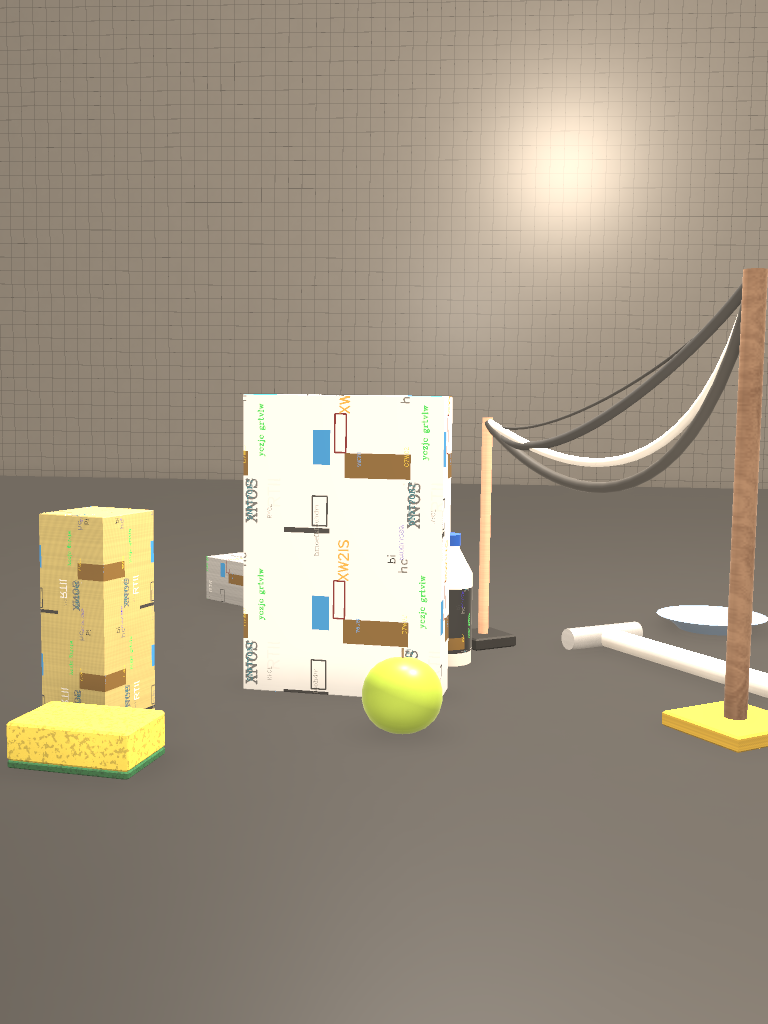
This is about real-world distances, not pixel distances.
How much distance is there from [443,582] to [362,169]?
328.3 centimetres

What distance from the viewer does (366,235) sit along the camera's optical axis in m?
4.15

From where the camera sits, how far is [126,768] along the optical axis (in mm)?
892

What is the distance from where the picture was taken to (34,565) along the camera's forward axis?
2.03 m

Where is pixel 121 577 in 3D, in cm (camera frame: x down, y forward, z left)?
(5.9, 98.9, 23.6)

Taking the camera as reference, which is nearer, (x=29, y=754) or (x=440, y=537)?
(x=29, y=754)

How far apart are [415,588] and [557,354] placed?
314.5 cm

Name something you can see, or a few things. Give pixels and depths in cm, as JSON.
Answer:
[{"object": "box", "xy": [97, 606], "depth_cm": 97.1}, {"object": "hammer", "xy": [656, 652], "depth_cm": 130.4}]

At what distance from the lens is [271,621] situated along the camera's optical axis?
45.83 inches

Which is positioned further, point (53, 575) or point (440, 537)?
point (440, 537)

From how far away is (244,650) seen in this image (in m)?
1.17

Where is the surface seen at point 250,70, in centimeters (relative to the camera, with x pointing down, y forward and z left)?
(-165.1, 411.8, 49.9)

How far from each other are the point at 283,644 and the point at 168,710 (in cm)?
14.1

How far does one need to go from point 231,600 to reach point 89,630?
691mm

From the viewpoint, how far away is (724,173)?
13.224 ft

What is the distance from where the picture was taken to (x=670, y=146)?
4.04 m

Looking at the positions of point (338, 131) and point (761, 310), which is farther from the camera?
point (338, 131)

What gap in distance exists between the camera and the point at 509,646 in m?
1.40
